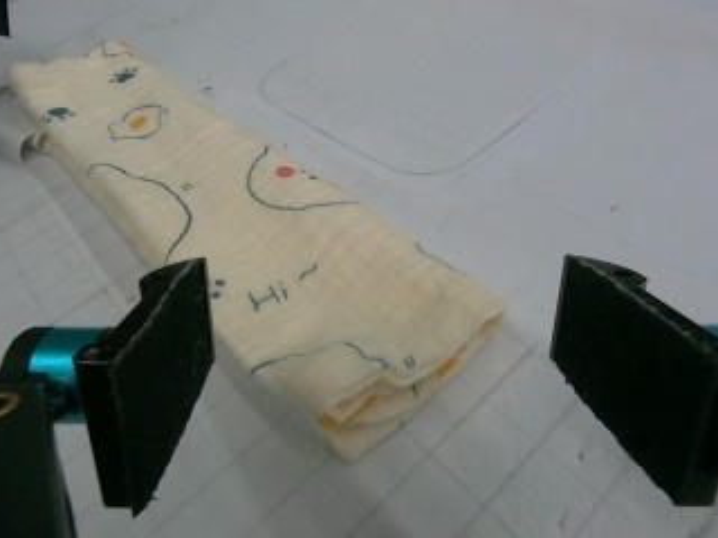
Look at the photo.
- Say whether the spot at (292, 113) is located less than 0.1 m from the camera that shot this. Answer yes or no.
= No
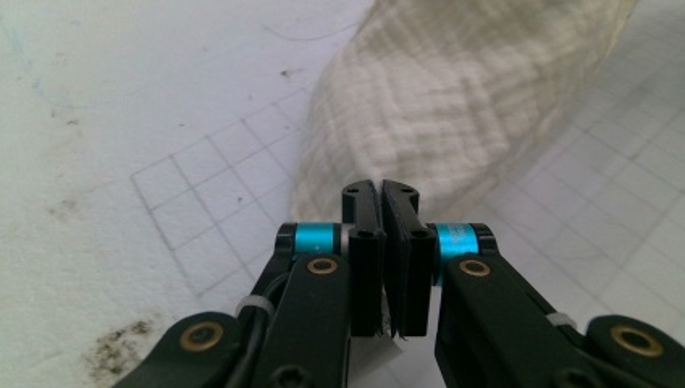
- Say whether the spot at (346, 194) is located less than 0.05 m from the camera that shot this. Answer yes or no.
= No
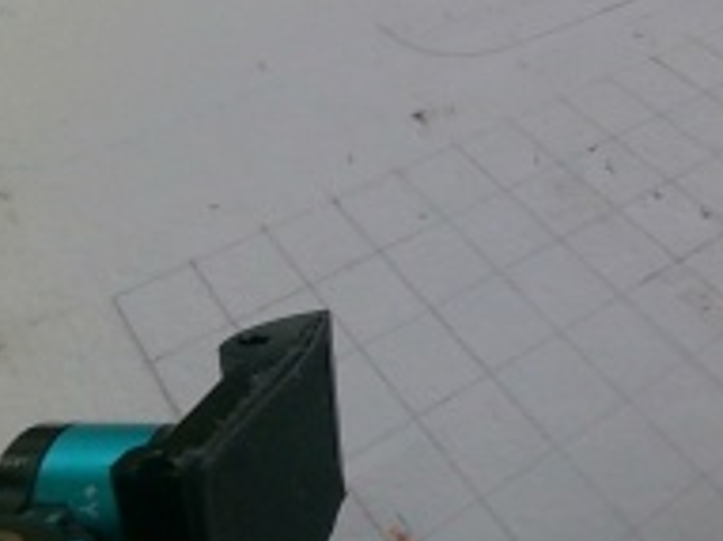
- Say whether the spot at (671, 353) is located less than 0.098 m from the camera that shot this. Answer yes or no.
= No
